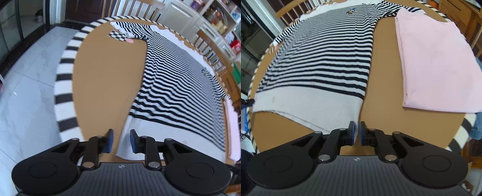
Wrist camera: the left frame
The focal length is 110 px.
Between the sweater located at [177, 93] and the spot at pixel [65, 29], how far is it? -> 183.3 centimeters
Straight-line distance, the table located at [102, 84] to the spot at pixel [169, 79]? -> 17.7 centimeters
please estimate depth for the sweater located at [177, 93] -> 26.2 centimeters
